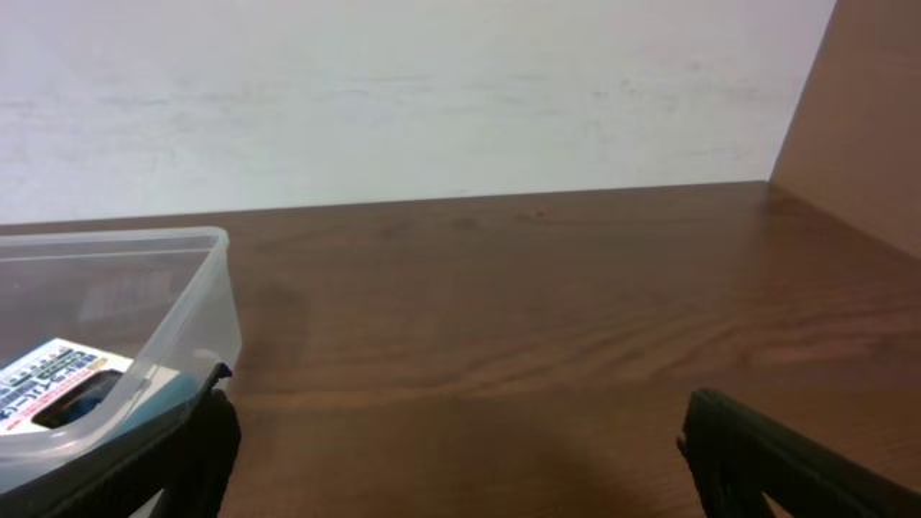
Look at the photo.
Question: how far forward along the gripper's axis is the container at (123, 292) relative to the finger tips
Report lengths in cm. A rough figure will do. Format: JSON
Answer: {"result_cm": 24}

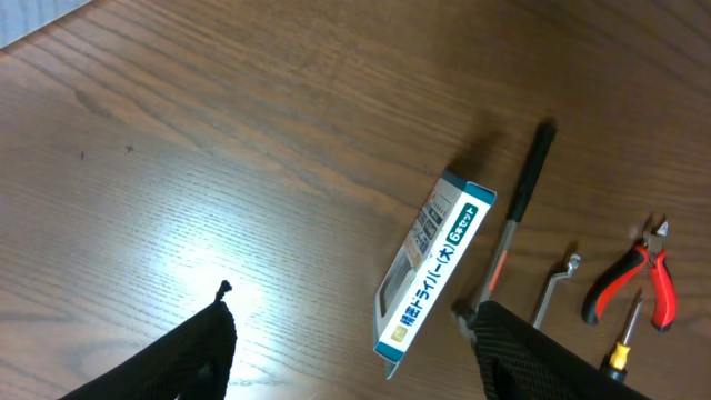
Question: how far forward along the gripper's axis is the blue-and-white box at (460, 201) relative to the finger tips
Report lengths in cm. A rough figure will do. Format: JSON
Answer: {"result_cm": 13}

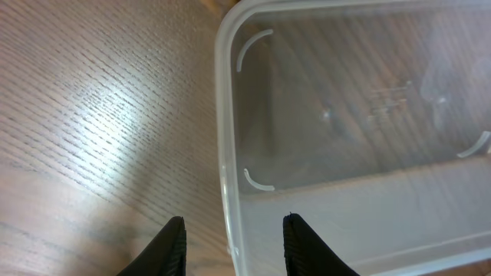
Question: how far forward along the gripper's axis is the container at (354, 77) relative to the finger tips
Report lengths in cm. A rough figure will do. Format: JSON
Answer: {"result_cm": 14}

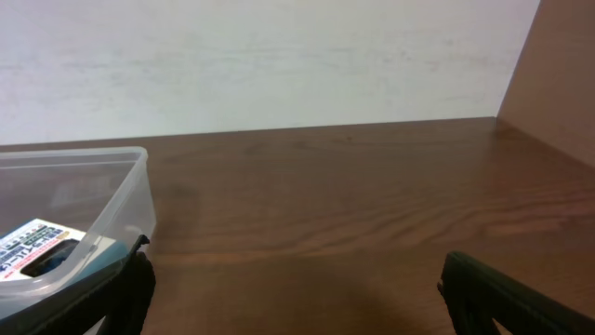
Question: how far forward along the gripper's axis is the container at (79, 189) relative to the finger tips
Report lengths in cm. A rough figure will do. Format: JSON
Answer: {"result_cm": 24}

